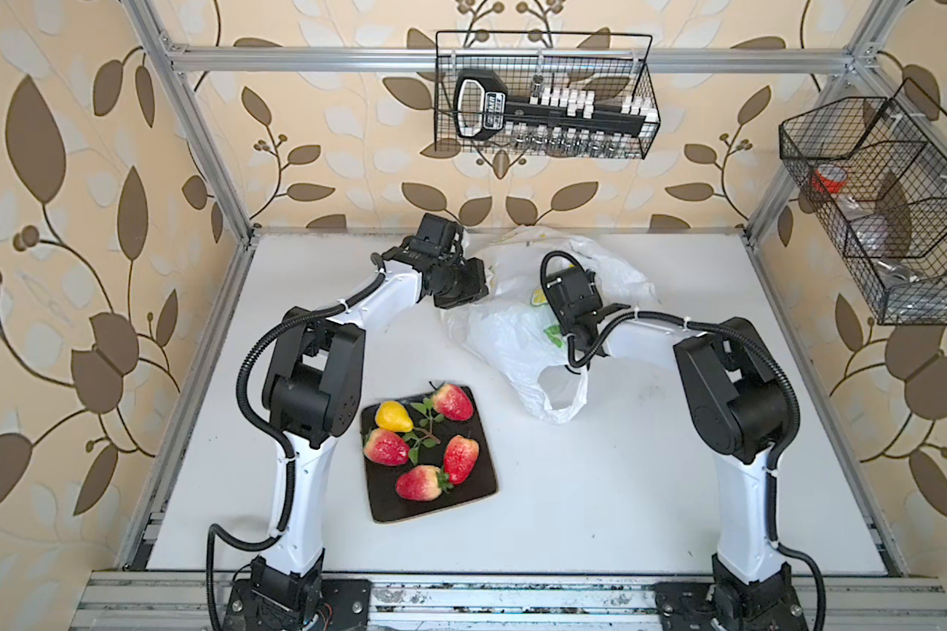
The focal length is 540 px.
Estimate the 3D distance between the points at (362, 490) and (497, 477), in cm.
21.8
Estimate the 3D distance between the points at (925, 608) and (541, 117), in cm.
90.9
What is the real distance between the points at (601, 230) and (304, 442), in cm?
87.8
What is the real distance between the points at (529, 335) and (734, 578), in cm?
41.4
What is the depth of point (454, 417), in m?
0.914
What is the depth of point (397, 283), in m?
0.702
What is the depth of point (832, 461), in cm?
89.4
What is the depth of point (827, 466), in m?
0.900
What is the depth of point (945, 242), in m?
0.731
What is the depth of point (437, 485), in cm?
82.3
